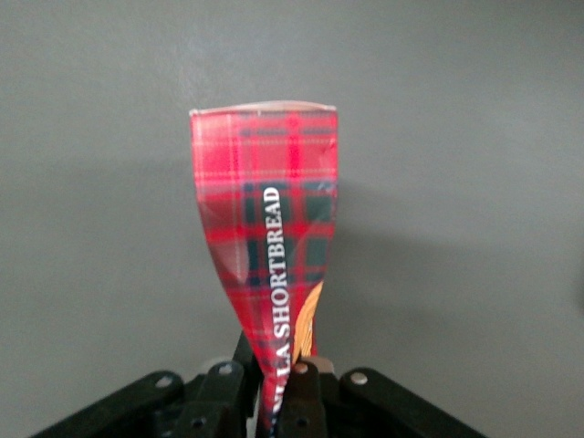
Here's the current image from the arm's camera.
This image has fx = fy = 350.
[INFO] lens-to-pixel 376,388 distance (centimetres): 10.3
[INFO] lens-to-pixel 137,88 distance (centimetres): 25.9
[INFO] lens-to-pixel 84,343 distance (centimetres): 29.3
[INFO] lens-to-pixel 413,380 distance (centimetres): 30.7
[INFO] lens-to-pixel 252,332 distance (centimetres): 10.5
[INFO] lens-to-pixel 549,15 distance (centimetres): 25.9
